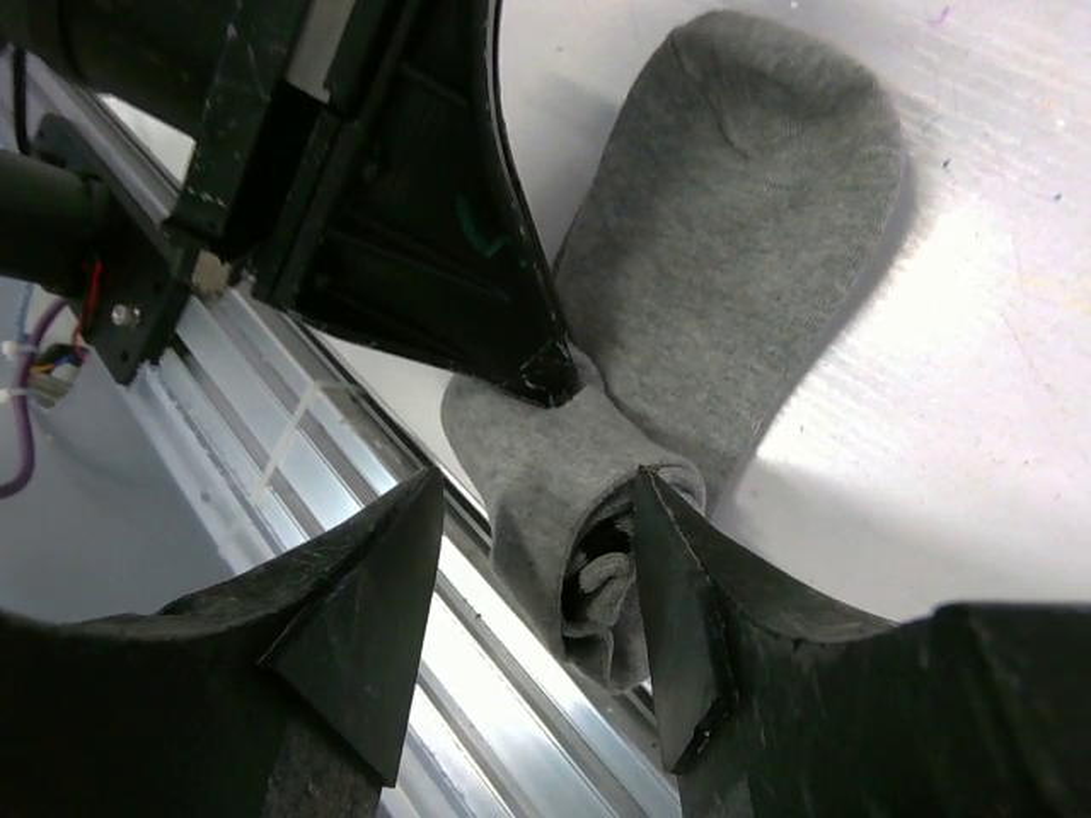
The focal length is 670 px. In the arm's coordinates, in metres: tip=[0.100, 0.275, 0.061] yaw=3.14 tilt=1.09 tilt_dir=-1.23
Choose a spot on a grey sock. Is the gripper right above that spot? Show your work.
Grey sock: at (733, 256)
Going straight down, the gripper lands at: (569, 487)
Error right in the image ≈ 0.029 m
Error up in the image ≈ 0.062 m
Image right, in the arm's axes = (cos(yaw), sin(yaw)) = (cos(3.14), sin(3.14)) = (-1.000, 0.002)
Image up, in the arm's axes = (-sin(yaw), cos(yaw)) = (-0.002, -1.000)
Move = error right · image right + error up · image up = 0.029 · (-1.000, 0.002) + 0.062 · (-0.002, -1.000) = (-0.029, -0.062) m
Target = tip + move = (0.100, 0.275) + (-0.029, -0.062) = (0.071, 0.213) m
Distance to move = √((-0.029)² + (-0.062)²) = 0.068 m
Lined up (within 0.02 m)? 0.068 ≥ 0.02, so no
